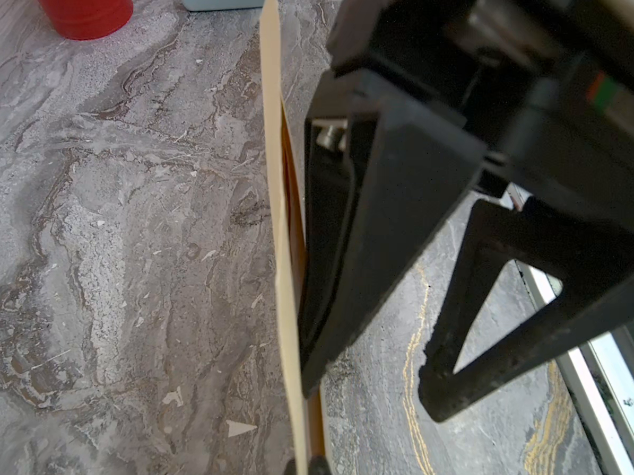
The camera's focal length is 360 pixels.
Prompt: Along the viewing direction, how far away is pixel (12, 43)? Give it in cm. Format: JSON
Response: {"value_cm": 40.6}

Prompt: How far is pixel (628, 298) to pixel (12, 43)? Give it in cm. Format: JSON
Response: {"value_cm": 56.1}

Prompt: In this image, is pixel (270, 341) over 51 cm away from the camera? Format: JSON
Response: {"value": false}

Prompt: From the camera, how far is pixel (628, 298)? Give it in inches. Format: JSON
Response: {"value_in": 3.5}

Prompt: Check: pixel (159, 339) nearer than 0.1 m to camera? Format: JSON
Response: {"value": false}

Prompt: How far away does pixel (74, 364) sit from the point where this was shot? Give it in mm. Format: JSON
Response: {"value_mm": 240}

